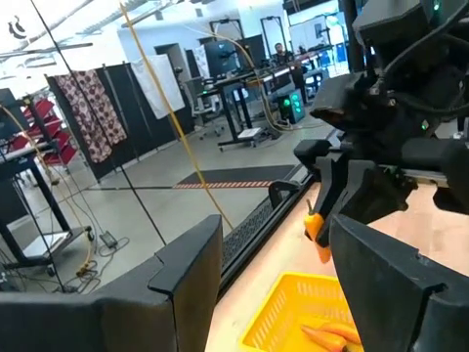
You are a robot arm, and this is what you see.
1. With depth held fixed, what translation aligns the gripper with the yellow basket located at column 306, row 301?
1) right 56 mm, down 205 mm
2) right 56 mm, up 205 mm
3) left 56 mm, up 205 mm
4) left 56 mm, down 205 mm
1
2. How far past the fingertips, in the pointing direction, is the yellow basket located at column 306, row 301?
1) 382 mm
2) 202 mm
2
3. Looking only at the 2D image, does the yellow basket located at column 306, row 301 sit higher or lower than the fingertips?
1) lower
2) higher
1
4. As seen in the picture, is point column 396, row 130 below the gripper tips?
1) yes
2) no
2
